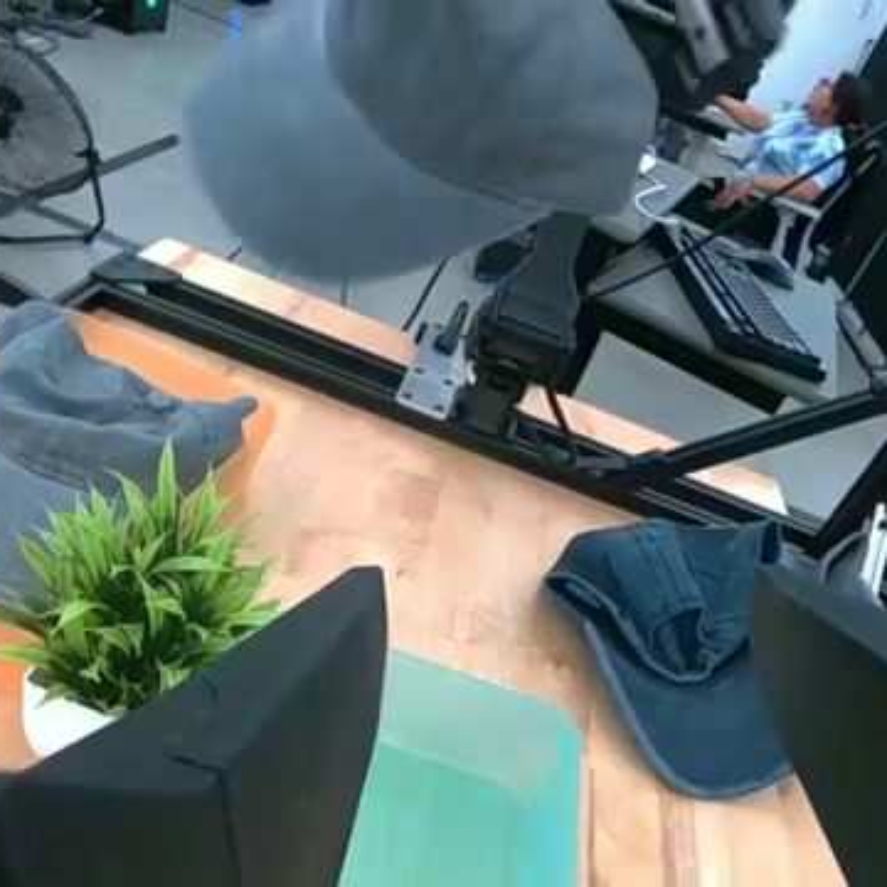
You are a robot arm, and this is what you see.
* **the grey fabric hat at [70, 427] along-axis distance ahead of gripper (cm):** 33.2
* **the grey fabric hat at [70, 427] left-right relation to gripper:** left
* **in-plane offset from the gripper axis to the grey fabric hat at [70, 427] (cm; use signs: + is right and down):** -24.7, 8.6
